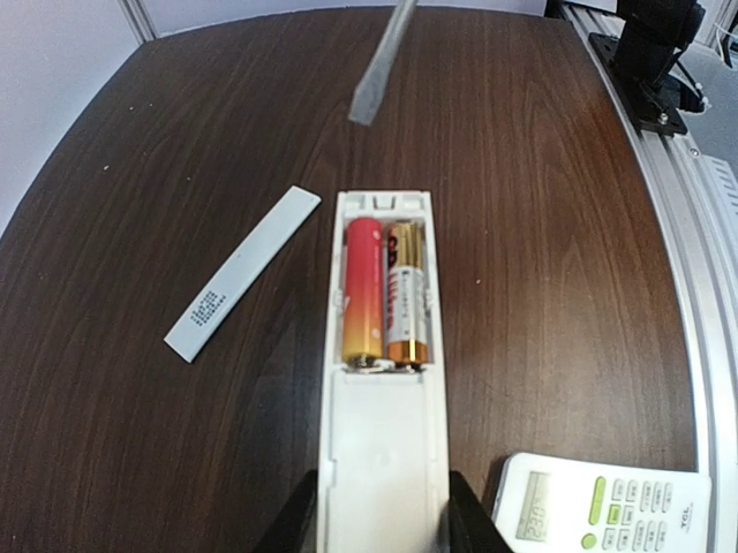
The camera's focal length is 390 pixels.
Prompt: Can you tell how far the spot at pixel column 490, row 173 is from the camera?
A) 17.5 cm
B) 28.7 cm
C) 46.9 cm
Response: B) 28.7 cm

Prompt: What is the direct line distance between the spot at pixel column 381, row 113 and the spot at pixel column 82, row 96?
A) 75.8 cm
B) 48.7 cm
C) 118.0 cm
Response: B) 48.7 cm

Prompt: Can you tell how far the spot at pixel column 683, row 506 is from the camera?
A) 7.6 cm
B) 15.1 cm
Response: B) 15.1 cm

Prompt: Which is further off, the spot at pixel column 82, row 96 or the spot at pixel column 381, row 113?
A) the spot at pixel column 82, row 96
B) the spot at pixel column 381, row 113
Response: A) the spot at pixel column 82, row 96

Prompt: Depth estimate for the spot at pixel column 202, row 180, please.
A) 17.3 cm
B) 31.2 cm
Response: B) 31.2 cm

